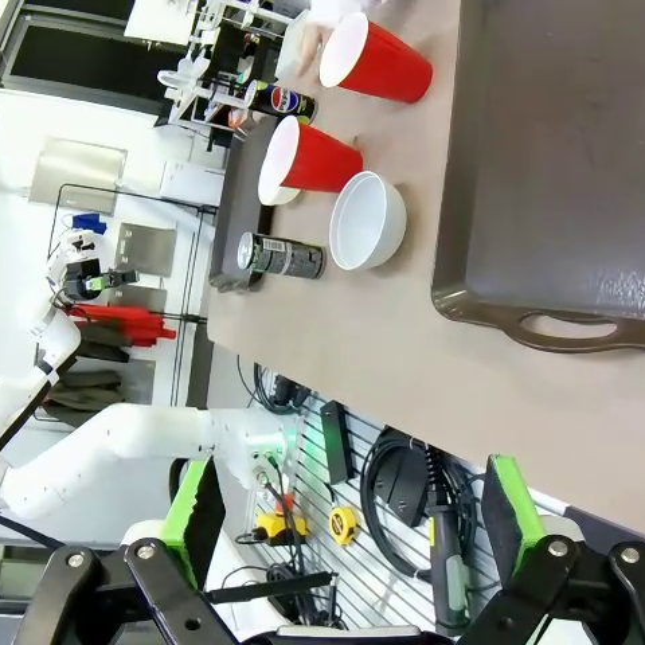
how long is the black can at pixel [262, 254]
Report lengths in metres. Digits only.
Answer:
0.122
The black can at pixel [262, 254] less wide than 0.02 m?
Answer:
No
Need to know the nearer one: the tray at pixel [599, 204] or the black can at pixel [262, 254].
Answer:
tray
